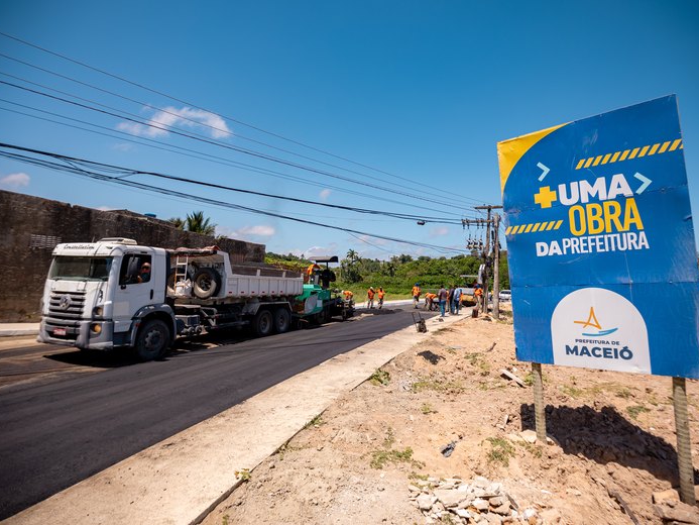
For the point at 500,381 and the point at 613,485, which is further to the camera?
the point at 500,381

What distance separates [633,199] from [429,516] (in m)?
4.64

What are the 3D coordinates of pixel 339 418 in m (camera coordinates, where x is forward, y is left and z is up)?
(5.99, 0.15, -2.68)

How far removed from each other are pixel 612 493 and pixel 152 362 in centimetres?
1057

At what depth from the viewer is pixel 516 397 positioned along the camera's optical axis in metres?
7.24

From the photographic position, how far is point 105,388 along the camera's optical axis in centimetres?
772

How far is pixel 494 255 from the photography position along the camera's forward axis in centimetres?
2271

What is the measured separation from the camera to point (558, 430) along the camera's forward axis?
5.67 metres

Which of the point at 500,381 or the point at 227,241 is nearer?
the point at 500,381

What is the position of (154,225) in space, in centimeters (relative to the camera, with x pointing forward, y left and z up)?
(2043, 1094, 206)

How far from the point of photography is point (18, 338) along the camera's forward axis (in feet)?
43.4

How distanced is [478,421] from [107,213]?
1940 cm

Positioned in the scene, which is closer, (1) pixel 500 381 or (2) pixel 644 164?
(2) pixel 644 164

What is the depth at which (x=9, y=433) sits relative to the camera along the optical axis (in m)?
5.53

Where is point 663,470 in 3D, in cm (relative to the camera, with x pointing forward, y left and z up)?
(451, -429, -285)

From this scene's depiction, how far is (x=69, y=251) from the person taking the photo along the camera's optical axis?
994cm

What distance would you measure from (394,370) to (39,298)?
53.3 ft

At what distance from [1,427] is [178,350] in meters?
6.29

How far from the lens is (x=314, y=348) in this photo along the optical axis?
12.2m

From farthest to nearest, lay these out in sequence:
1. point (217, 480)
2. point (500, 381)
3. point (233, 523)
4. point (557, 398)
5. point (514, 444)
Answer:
point (500, 381) > point (557, 398) > point (514, 444) > point (217, 480) > point (233, 523)

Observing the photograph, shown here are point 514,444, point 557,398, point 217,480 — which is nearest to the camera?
point 217,480

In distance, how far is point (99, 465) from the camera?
15.3ft

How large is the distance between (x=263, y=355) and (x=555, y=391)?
8068 millimetres
